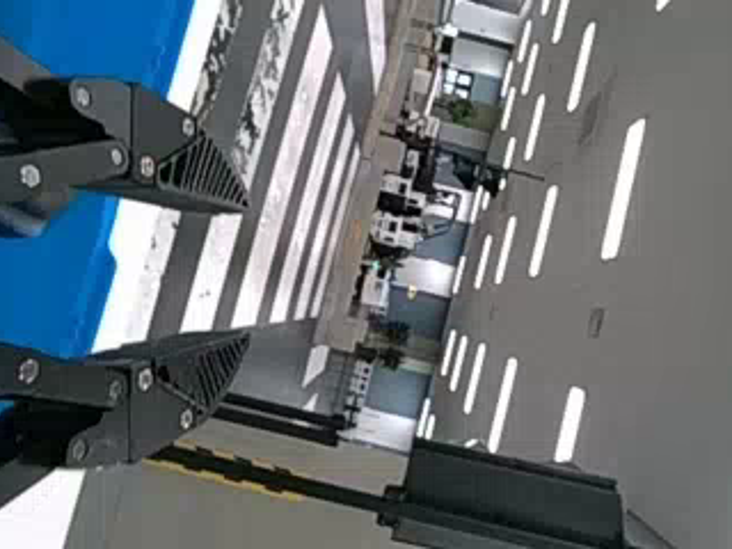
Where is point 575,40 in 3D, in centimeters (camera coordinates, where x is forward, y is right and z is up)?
(692.3, 304.9, 342.6)

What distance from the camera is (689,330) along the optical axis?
8.807 feet

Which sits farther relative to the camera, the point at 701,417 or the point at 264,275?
the point at 264,275

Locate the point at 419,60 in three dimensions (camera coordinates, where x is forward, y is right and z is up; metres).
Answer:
(8.052, 0.892, 3.523)

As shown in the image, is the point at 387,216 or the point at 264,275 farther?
the point at 387,216

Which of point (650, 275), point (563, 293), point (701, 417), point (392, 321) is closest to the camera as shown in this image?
point (701, 417)

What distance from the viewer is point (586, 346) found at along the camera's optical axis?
4069mm

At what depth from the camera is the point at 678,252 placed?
299.7 centimetres

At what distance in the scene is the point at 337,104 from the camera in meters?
4.50

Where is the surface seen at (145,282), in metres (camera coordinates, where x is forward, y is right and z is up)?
(2.003, -0.854, -0.031)

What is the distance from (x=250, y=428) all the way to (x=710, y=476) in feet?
7.47

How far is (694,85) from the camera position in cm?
326.2

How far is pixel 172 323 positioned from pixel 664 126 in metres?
3.66

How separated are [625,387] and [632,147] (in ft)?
6.99

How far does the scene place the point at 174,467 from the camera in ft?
7.23

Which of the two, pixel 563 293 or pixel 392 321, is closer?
pixel 563 293

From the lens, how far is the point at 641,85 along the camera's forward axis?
419.0 centimetres

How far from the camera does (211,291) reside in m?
2.71

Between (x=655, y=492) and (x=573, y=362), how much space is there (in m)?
1.70

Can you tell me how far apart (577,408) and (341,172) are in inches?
130.20

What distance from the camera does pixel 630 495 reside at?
2.91 m

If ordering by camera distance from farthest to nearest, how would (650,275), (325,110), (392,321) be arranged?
(392,321)
(325,110)
(650,275)

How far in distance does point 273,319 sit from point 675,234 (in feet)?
9.87
